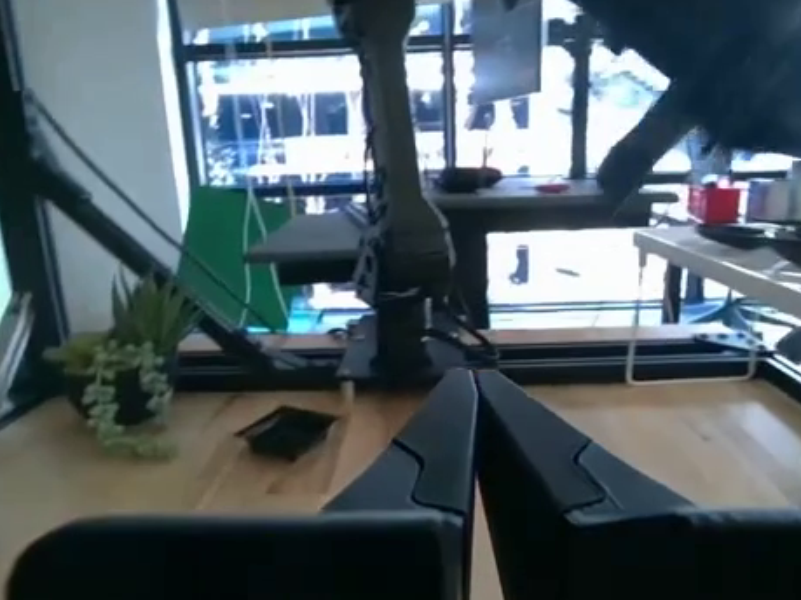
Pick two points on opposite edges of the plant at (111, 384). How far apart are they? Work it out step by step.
Physical size ≈ 14.3 cm
Endpoints: (101, 444), (130, 285)
Apparent size = √((130 − 101)² + (444 − 285)²) = 162 px
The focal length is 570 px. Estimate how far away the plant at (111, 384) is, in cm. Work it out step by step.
Distance from the camera = focal length × physical size / apparent size = 570 × 14.3 / 162 = 50.3 cm
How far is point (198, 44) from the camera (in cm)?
297.8
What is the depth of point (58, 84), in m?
2.612
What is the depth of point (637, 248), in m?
0.525
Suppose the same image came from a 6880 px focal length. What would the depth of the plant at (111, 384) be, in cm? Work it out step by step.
Distance from the camera = focal length × physical size / apparent size = 6880 × 14.3 / 162 = 607.3 cm
